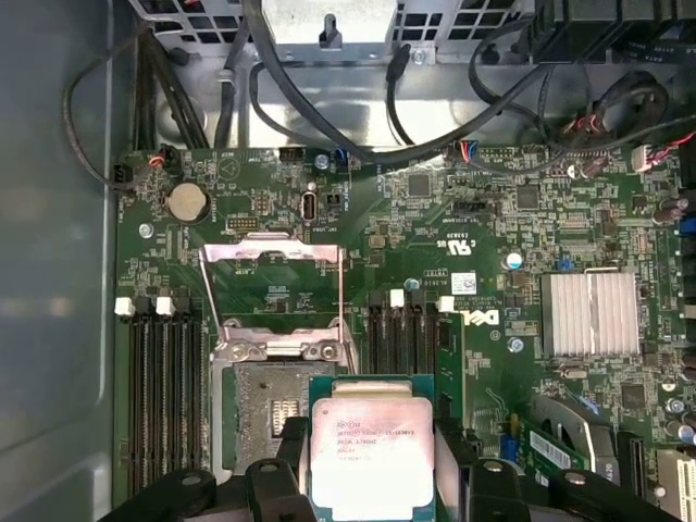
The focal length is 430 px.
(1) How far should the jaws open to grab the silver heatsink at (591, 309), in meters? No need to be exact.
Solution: approx. 0.05 meters
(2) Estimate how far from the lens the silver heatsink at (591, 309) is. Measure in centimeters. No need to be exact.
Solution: approx. 22 centimeters
